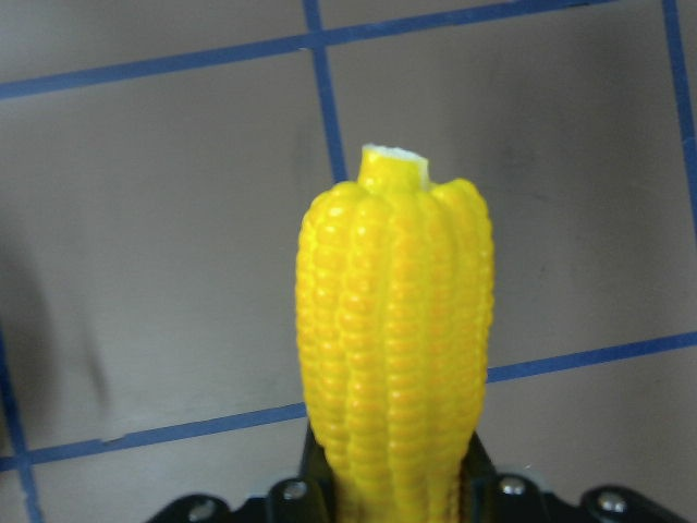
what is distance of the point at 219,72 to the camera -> 328 mm
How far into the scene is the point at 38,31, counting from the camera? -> 321 mm
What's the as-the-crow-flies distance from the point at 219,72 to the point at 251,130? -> 42 mm
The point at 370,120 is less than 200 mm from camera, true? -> no
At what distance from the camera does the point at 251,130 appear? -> 331 mm
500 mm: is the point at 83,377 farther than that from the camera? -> no
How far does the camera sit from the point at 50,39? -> 322 mm
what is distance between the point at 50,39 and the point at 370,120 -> 212 mm
